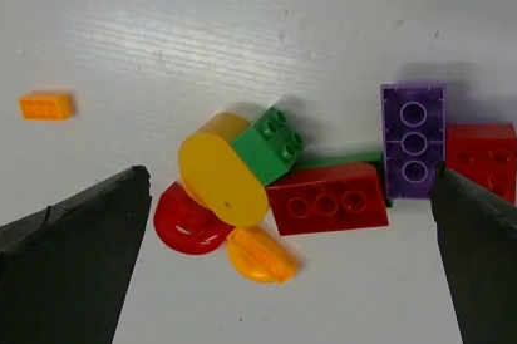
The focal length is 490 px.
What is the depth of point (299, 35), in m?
0.27
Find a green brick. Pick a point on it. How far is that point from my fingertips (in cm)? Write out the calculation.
Where the fingertips would meet: pixel (288, 179), depth ≈ 14.9 cm
Green brick: pixel (267, 142), depth ≈ 26.6 cm
Forward = object depth - fingertip depth = 26.6 - 14.9 = 11.7 cm
Right of the fingertips ≈ -1.5 cm
Down from the fingertips ≈ -0.5 cm
Distance = √(forward² + right² + down²) = √(11.7² + (-1.5)² + (-0.5)²) = 11.8 cm
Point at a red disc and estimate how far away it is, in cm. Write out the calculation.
Pixel: (183, 225)
Opposite edges: (158, 202), (215, 249)
Span in the image = √((215 - 158)² + (249 - 202)²) = 74 px
True span ≈ 4.8 cm
Depth = focal length · true span / span in the image = 490 · 4.8 / 74 = 31.8 cm
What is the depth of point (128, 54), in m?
0.30
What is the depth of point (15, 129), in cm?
34.9
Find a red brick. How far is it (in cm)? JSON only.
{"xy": [329, 197], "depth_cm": 26.9}
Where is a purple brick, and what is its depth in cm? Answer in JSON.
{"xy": [413, 139], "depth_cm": 25.6}
